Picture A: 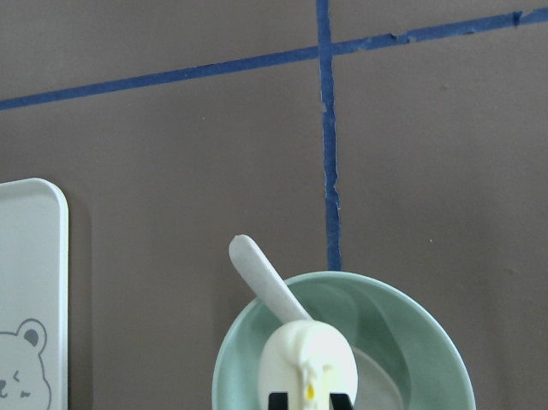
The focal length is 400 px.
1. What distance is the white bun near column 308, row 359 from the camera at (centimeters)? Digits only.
17.8
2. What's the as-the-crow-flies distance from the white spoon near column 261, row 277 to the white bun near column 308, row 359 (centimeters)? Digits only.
6.0
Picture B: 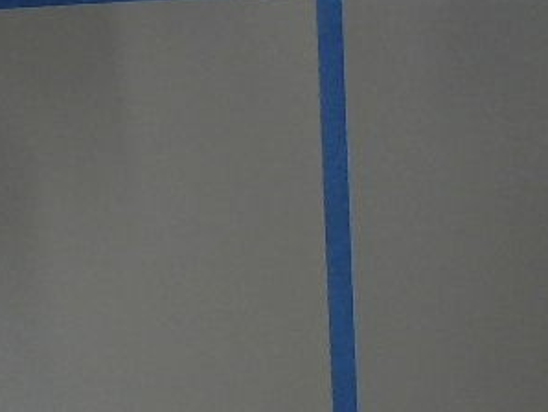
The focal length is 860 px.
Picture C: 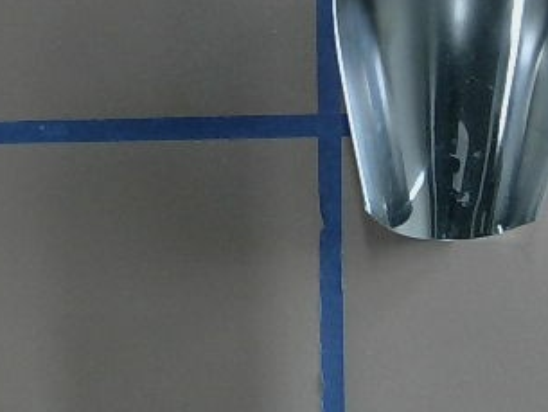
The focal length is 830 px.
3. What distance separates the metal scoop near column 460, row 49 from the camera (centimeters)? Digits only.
31.7
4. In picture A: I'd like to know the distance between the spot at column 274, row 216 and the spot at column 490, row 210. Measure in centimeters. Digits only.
14.4
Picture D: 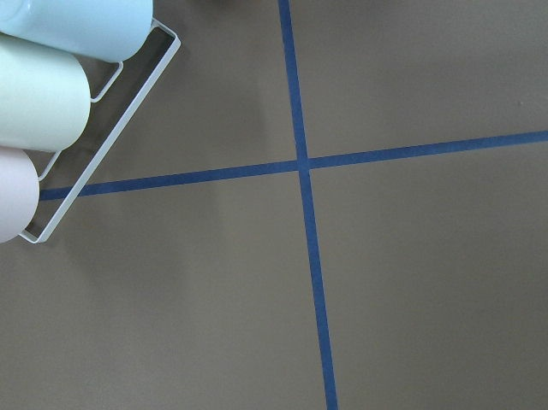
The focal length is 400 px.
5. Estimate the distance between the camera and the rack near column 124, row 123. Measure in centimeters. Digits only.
35.9
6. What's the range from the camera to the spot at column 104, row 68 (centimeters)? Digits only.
36.0
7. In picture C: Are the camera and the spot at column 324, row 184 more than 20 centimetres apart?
yes
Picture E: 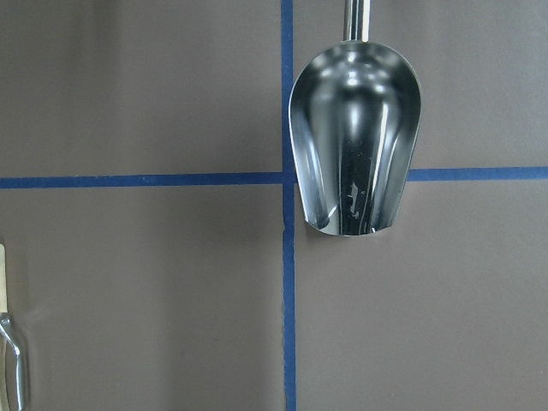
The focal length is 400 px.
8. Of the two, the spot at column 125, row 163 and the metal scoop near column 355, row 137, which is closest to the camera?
metal scoop near column 355, row 137
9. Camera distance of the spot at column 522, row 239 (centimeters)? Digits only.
32.2
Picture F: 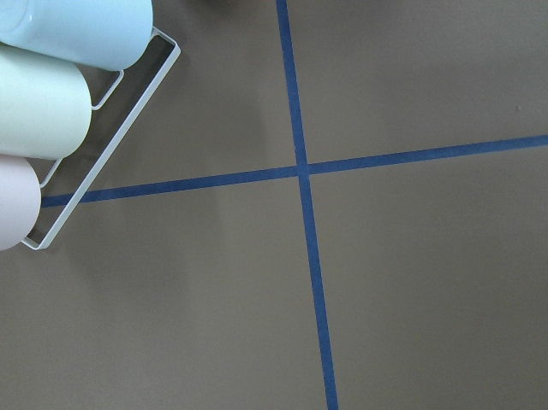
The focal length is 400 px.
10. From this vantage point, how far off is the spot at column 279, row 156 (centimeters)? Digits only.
36.7
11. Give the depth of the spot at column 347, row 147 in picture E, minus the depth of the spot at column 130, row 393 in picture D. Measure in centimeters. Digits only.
-5.8
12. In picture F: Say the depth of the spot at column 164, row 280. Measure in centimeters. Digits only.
36.4
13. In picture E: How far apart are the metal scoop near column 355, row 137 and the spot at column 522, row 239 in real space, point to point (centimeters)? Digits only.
16.4
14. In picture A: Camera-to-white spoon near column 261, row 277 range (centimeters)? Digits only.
22.5
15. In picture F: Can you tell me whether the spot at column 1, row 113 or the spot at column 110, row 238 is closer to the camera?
spot at column 1, row 113
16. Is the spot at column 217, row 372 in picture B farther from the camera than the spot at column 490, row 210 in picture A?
yes
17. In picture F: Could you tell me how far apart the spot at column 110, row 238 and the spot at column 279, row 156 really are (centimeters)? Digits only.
17.3
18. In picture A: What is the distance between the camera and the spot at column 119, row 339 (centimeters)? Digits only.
31.1
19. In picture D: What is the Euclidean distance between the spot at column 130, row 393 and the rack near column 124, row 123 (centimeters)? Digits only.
24.6
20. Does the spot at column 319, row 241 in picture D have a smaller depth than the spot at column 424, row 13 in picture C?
no
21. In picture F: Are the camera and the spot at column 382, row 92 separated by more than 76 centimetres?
no
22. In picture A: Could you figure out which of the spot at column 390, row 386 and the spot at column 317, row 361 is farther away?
spot at column 390, row 386
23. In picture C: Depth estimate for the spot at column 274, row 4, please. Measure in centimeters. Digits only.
35.8
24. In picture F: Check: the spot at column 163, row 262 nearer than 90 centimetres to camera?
yes
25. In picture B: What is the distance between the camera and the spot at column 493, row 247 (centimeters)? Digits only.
34.7
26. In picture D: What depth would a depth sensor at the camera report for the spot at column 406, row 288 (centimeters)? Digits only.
36.2
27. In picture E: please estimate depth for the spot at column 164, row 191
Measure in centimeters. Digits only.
34.9
